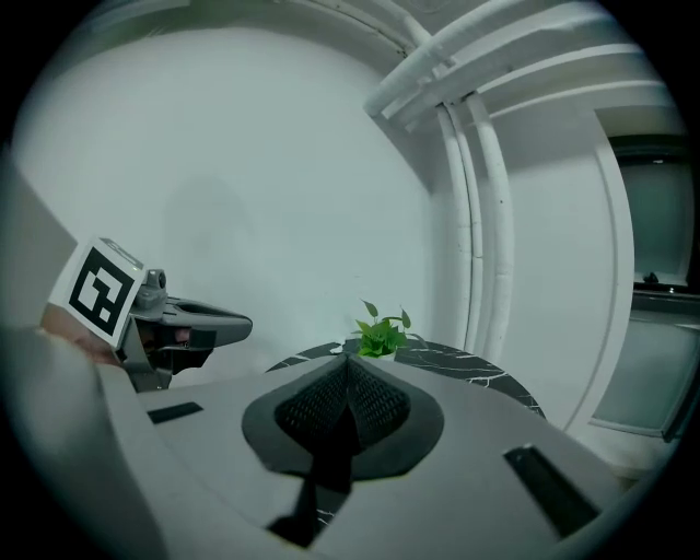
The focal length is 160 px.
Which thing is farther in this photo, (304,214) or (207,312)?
(304,214)

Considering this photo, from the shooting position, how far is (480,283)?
651mm

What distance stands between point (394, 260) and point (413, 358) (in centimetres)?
50.4

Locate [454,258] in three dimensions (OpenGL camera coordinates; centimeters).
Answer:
(64.2, 11.4, -91.3)

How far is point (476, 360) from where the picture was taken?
0.474 metres

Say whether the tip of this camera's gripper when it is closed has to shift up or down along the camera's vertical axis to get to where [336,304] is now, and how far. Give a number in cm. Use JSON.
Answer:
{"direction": "down", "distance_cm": 6.7}

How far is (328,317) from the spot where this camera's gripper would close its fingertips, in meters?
0.610

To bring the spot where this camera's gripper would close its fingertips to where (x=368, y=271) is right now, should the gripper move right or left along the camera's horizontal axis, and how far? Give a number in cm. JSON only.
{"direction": "right", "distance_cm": 9.6}

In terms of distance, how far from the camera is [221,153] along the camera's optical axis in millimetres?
432

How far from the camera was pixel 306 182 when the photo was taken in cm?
61.4

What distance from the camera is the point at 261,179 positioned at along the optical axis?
0.525m

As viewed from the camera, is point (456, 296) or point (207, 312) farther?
point (456, 296)

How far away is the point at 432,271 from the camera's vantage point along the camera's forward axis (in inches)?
41.66

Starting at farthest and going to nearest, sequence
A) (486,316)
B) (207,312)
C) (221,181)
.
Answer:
(486,316) → (221,181) → (207,312)

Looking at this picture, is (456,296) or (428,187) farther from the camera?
(428,187)

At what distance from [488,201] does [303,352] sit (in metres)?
1.082

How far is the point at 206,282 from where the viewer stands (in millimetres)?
454

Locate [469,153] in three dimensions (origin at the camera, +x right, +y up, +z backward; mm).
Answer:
(588, 606, -591)

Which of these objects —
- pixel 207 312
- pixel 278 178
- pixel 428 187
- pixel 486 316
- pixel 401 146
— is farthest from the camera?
pixel 428 187

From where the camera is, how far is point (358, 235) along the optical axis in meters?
0.752

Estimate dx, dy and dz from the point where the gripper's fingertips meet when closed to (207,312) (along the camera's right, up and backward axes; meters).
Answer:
(-0.184, 0.006, -0.074)

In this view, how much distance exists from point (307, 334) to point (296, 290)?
0.622ft

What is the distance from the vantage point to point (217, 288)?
0.475 m

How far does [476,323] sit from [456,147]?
89.7 cm

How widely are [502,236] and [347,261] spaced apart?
68.7 centimetres

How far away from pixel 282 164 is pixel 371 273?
620mm

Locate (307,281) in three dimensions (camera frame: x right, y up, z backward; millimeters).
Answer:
(-166, -17, -645)
